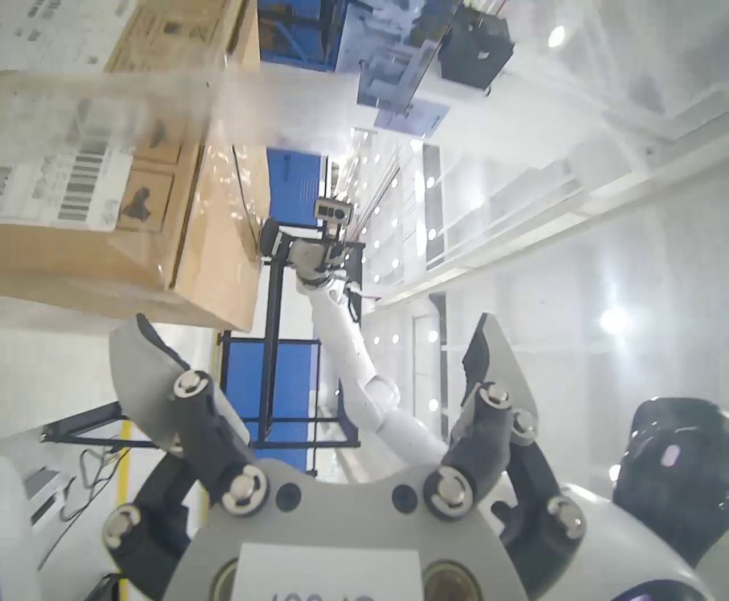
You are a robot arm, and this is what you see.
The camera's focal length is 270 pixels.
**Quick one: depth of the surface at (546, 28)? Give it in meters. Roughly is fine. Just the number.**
3.1

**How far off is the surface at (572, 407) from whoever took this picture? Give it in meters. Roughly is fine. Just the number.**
4.4

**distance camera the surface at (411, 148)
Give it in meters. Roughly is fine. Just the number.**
4.5

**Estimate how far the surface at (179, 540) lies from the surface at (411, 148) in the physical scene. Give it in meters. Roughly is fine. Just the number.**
5.3

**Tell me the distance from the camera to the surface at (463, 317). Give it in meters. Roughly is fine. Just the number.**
5.3

